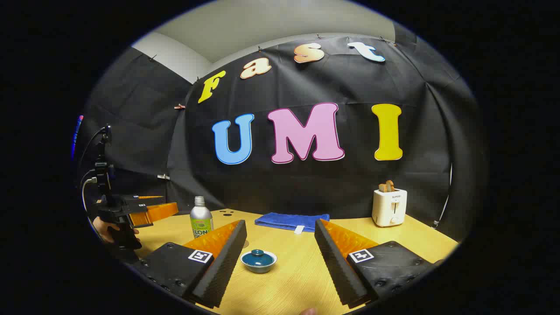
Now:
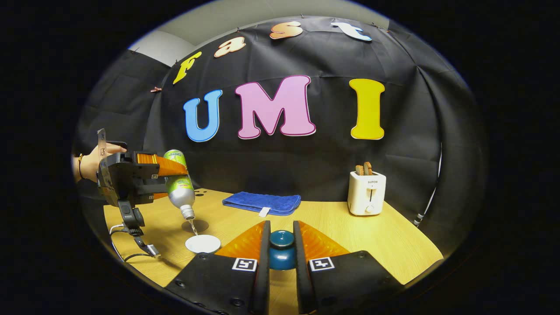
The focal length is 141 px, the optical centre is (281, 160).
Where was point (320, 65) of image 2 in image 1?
[344, 91]
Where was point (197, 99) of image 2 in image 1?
[228, 122]
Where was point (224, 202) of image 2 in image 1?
[256, 222]
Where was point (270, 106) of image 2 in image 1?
[302, 132]
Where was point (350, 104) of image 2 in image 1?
[372, 128]
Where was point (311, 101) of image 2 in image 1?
[340, 127]
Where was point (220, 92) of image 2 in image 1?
[252, 116]
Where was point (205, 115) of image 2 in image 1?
[237, 138]
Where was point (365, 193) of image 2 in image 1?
[390, 207]
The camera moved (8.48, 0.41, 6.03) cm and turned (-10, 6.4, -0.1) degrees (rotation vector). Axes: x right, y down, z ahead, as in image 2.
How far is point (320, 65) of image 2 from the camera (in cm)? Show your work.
Match in image 1: (344, 91)
Lens distortion: too large to triangulate
Estimated depth ≈ 51.1 cm
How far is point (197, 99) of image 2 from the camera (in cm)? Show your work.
Match in image 1: (228, 122)
Lens distortion: too large to triangulate
Estimated depth ≈ 75.8 cm
